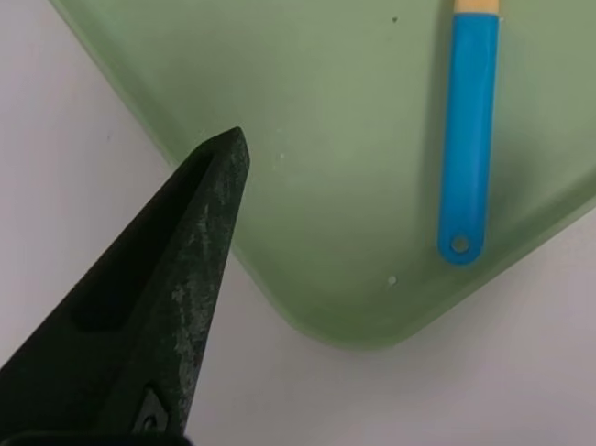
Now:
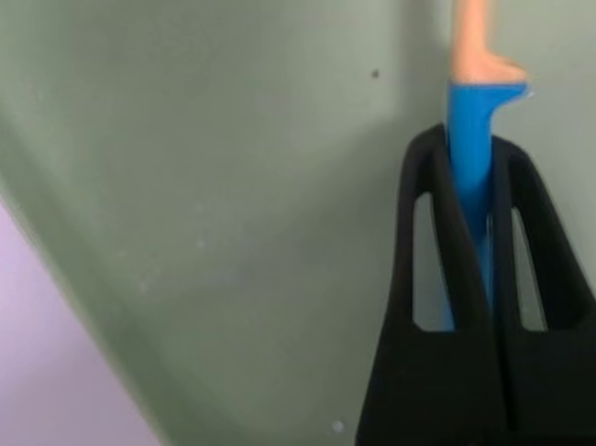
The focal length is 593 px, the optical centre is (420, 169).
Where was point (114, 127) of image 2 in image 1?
[217, 78]
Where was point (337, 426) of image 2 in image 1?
[392, 279]
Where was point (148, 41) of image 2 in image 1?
[238, 16]
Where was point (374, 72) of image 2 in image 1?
[394, 17]
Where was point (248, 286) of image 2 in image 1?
[318, 180]
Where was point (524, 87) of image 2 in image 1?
[496, 13]
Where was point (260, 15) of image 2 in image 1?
out of view
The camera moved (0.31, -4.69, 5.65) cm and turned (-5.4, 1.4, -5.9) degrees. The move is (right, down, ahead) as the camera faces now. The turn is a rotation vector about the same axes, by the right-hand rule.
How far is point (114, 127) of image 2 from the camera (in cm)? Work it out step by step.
Same point in image 1: (217, 78)
Lens distortion: small
With the camera's turn undone = (217, 78) rotated by (5.4, -1.4, 5.9) degrees = (210, -3)
Shift in y = -3 - 127 = -130 px
Pixels from centre = -3 - 169 = -172 px
Depth = (focal length × move down - pixels from centre × move ahead) / shift = (593 × (-4.69) - (-172) × 5.65) / (-130) = (-2781.17 - (-971.8)) / (-130) = -1809.37 / (-130) = 13.9 cm
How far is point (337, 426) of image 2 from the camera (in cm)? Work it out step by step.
Same point in image 1: (392, 279)
Lens distortion: small
With the camera's turn undone = (392, 279) rotated by (5.4, -1.4, 5.9) degrees = (370, 218)
Shift in y = 218 - 426 = -208 px
Pixels from centre = 218 - 169 = 49 px
Depth = (focal length × move down - pixels from centre × move ahead) / shift = (593 × (-4.69) - 49 × 5.65) / (-208) = (-2781.17 - 276.85) / (-208) = -3058.02 / (-208) = 14.7 cm
